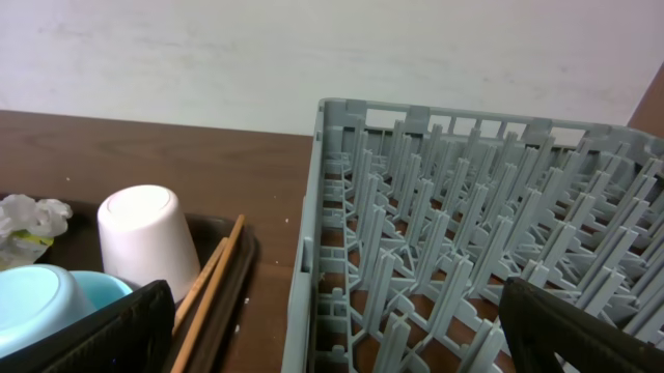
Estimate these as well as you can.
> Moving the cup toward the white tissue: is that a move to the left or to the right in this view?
Left
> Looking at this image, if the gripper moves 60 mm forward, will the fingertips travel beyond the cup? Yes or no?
No
